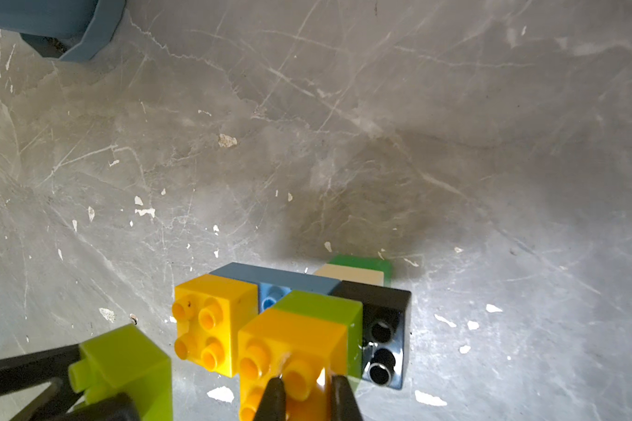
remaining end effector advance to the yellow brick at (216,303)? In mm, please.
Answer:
30 millimetres
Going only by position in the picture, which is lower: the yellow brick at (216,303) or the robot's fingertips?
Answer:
The robot's fingertips
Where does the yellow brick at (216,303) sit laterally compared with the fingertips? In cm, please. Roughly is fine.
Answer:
Left 3 centimetres
